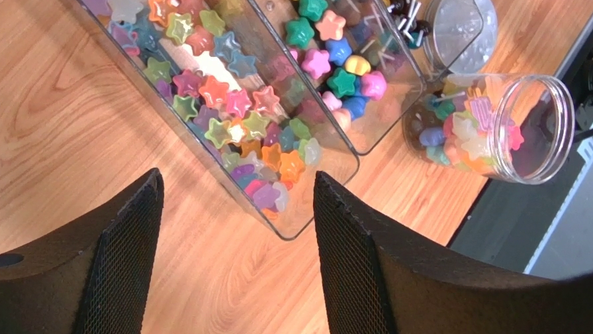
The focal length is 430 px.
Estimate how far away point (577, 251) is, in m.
0.522
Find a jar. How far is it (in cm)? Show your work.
Location: (488, 127)
Opposite edges: (488, 74), (488, 176)
Size in the image = 176 − 74 = 102 px
Physical size ≈ 8.1 cm
Depth = focal length × physical size / size in the image = 430 × 8.1 / 102 = 34.1 cm
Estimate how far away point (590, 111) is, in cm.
49.5
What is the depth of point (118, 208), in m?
0.107
